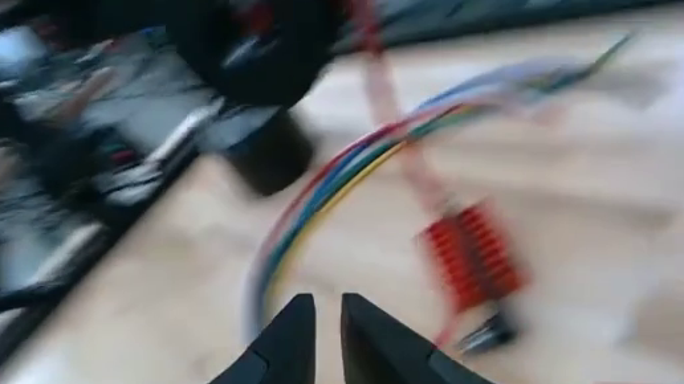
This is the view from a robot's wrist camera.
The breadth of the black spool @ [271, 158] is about 8.2 centimetres.
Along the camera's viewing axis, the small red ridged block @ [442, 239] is 28.0 centimetres out.
